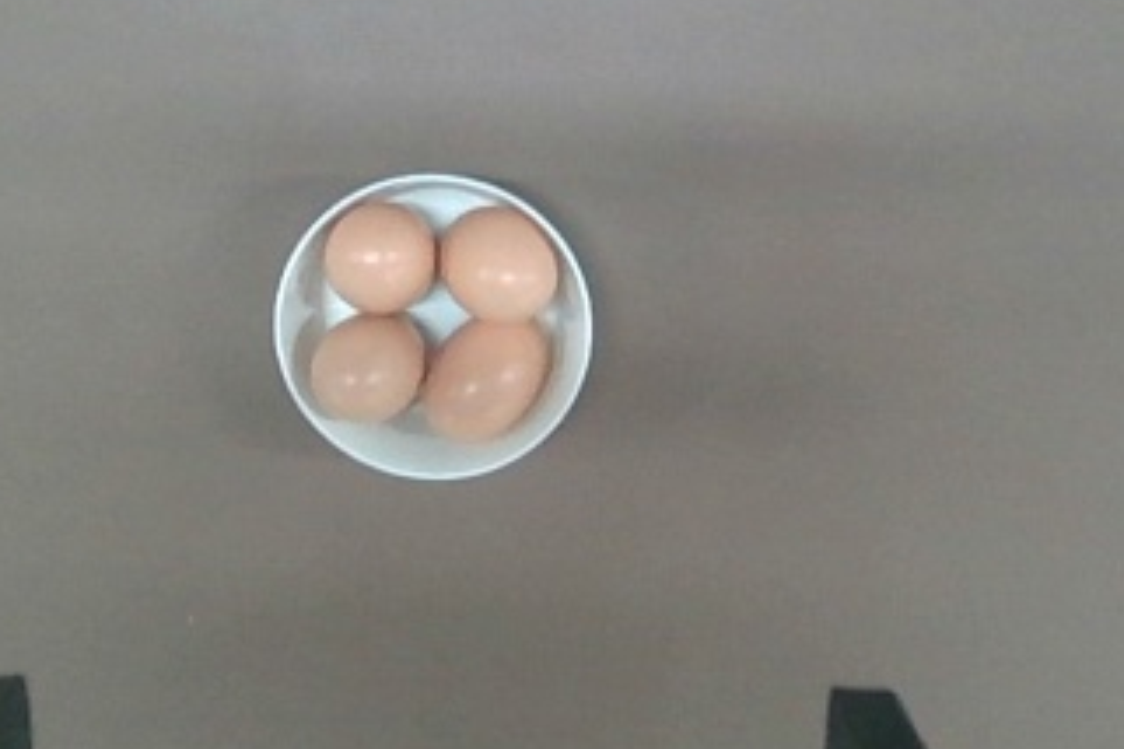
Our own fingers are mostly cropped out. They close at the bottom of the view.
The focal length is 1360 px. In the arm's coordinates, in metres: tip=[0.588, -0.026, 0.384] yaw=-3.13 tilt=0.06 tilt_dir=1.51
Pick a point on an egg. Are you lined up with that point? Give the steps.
Egg: at (502, 274)
Where the gripper would land: (496, 228)
Offset right in the image ~ 0.002 m
Offset up in the image ~ -0.016 m
Image right, in the arm's axes = (cos(yaw), sin(yaw)) = (cos(-3.13), sin(-3.13)) = (-1.000, -0.012)
Image up, in the arm's axes = (-sin(yaw), cos(yaw)) = (0.012, -1.000)
Move = offset right * image right + offset up * image up = 0.002 * (-1.000, -0.012) + (-0.016) * (0.012, -1.000) = (-0.002, 0.016) m
Goal = tip + move = (0.588, -0.026) + (-0.002, 0.016) = (0.586, -0.010) m
Distance to move = sqrt((-0.002)**2 + 0.016**2) = 0.016 m
Lined up (within 0.02 m)? 0.016 < 0.02, so yes
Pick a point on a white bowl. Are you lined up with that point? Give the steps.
White bowl: at (400, 449)
Where the gripper would land: (496, 228)
Offset right in the image ~ -0.038 m
Offset up in the image ~ -0.087 m
Image right, in the arm's axes = (cos(yaw), sin(yaw)) = (cos(-3.13), sin(-3.13)) = (-1.000, -0.012)
Image up, in the arm's axes = (-sin(yaw), cos(yaw)) = (0.012, -1.000)
Move = offset right * image right + offset up * image up = -0.038 * (-1.000, -0.012) + (-0.087) * (0.012, -1.000) = (0.037, 0.087) m
Goal = tip + move = (0.588, -0.026) + (0.037, 0.087) = (0.625, 0.061) m
Distance to move = sqrt(0.037**2 + 0.087**2) = 0.095 m
Lined up (within 0.02 m)? 0.095 >= 0.02, so no
